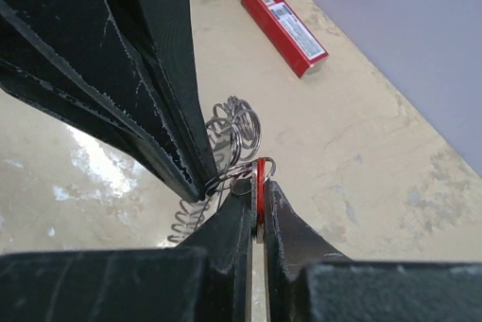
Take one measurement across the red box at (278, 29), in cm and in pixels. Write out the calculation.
Real size ≈ 6.2 cm
Edges: (268, 38), (296, 15)
Size in the image = √((296 − 268)² + (38 − 15)²) = 36 px
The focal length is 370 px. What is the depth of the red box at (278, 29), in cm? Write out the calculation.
Distance = focal length × real size / size in the image = 370 × 6.2 / 36 = 63.7 cm
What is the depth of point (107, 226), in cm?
46.2
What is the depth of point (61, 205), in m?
0.456
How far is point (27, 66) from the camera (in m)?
0.106
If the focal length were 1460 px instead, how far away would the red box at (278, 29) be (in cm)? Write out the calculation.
Distance = focal length × real size / size in the image = 1460 × 6.2 / 36 = 251.4 cm
